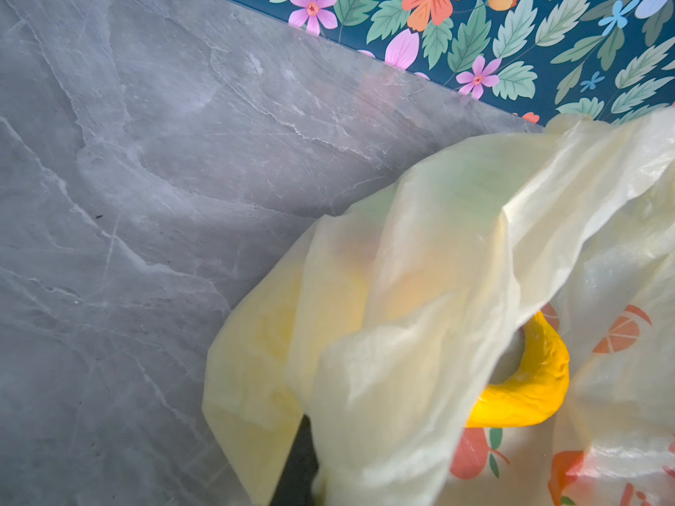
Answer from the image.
Give me the range from the camera to point x=647, y=404. Report lengths in cm.
19.1 cm from the camera.
Tell me by how much point x=233, y=269 is farther from the camera than point x=87, y=416. Report lengths in cm.
I'd say 5.4 cm.
Which is the far one, point x=307, y=82 or point x=58, y=182?
That's point x=307, y=82.
Judging from the image, how far is point x=307, y=82 from point x=233, y=269? Report lengths in cm.
Looks like 20.4 cm.
Estimate depth: point x=38, y=160. Report lengths in cm.
About 17.2 cm.
